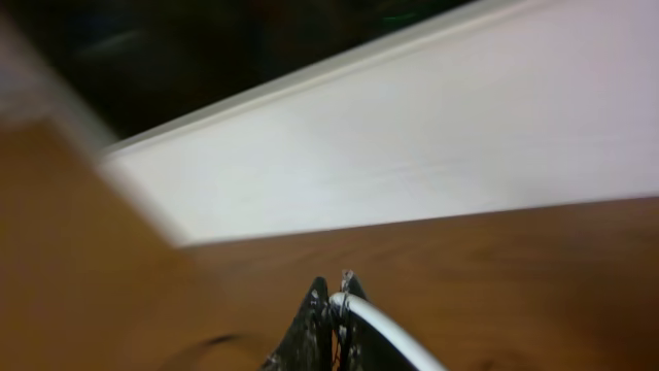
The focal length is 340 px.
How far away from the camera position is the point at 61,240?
846 millimetres

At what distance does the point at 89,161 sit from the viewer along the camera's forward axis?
36.99 inches

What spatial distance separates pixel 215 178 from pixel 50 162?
44.7 cm

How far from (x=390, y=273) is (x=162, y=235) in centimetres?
77.4

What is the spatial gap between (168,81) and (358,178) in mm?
607

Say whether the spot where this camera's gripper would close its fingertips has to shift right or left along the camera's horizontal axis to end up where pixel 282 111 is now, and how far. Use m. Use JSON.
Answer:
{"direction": "left", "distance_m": 0.086}

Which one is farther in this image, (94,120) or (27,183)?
(94,120)

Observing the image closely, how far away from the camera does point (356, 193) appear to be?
730mm

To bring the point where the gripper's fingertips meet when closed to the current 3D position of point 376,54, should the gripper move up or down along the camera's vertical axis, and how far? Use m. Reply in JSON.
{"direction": "up", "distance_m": 0.246}

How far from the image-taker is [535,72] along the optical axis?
48.6 cm

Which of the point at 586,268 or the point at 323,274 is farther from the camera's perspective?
the point at 323,274

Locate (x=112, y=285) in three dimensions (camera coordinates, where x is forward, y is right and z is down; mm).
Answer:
(922, -595, 283)

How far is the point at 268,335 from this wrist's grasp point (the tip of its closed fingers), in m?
0.645

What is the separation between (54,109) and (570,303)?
1224 mm

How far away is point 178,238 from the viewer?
3.505 ft

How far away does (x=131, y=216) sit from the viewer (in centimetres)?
100.2

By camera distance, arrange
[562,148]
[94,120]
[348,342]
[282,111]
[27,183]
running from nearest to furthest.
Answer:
[348,342], [562,148], [282,111], [27,183], [94,120]

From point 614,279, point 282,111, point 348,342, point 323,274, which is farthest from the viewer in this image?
point 323,274

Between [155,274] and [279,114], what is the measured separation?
2.315 ft

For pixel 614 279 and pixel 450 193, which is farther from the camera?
pixel 450 193

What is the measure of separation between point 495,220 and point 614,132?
233mm

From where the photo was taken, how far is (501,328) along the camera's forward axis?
493 mm

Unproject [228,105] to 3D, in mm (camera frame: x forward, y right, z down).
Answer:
(703, -207, -165)

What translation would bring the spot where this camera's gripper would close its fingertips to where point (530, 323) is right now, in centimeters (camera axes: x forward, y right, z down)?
(38.7, 29.7, 16.7)

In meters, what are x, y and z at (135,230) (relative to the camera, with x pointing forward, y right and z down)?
(1.005, -0.578, 0.140)

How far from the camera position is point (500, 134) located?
1.833 feet

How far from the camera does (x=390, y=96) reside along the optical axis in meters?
0.573
